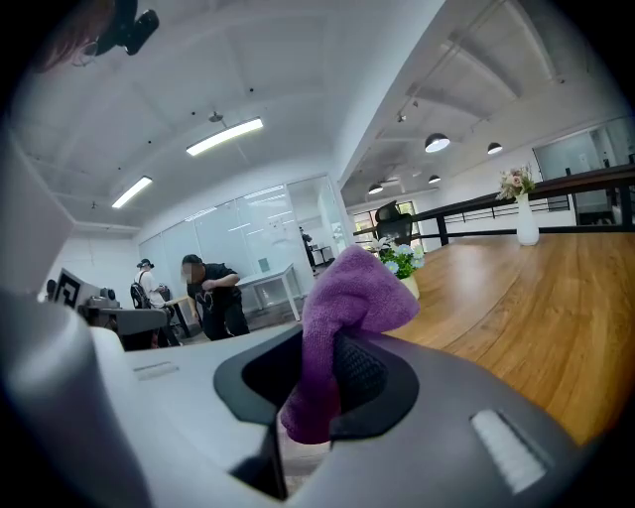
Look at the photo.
Along the viewing direction, how far away is the point at [275, 304]?
3.02 metres
What's the as-the-crow-flies distance from the point at [195, 245] to the point at [298, 298]?
2.62 metres
What's the as-the-crow-flies distance from the point at [317, 173] to the point at [339, 161]?
0.56 metres
How far off is the point at [195, 245] from whoever took this picture?
2.85 metres
